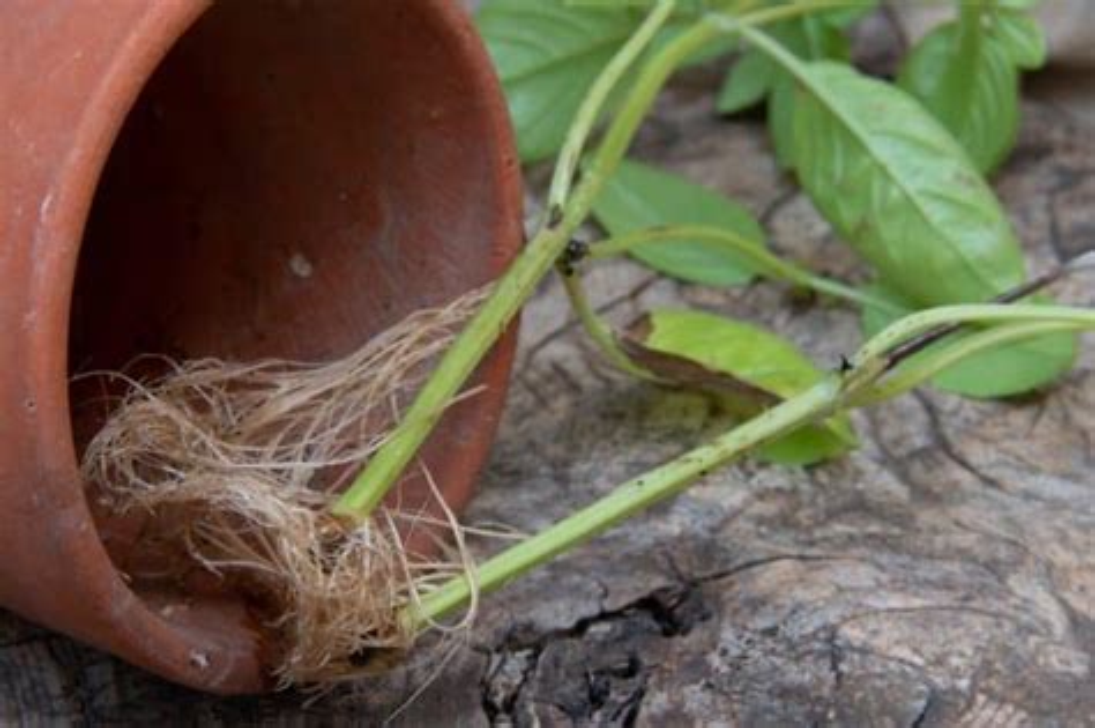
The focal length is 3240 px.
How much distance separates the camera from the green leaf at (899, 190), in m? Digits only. 0.48
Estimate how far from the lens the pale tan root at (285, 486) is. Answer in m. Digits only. 0.42
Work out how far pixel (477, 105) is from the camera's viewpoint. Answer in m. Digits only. 0.44
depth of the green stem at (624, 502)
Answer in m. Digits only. 0.41
